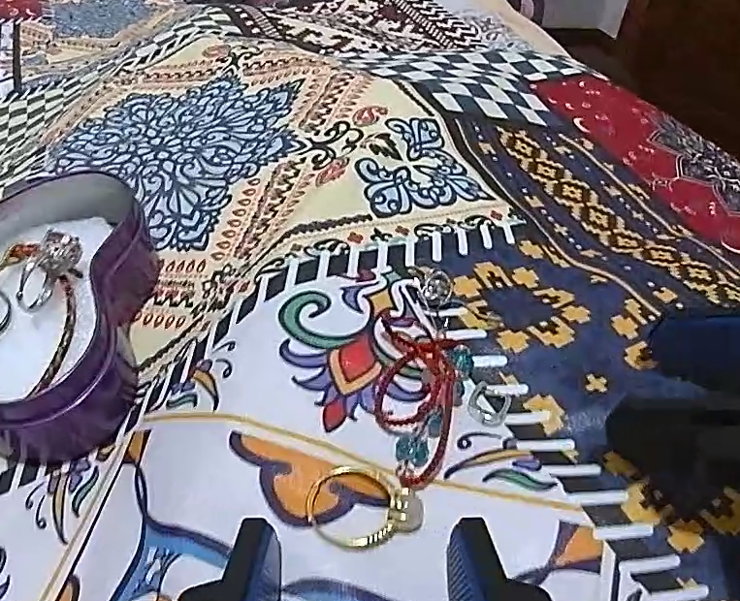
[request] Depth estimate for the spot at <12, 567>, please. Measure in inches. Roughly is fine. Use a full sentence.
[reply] The distance from the camera to the spot at <12, 567> is 5 in.
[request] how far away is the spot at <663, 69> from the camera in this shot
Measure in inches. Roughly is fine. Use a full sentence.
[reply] The distance between the lens and the spot at <663, 69> is 71 in.
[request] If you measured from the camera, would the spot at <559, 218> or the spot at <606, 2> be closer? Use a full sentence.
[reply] Looking at the spot at <559, 218> and the spot at <606, 2>, the camera sits closer to the spot at <559, 218>.
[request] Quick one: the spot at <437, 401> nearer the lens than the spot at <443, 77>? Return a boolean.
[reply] true
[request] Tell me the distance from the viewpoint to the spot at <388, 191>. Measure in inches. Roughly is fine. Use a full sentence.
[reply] The spot at <388, 191> has a depth from the camera of 8 in.
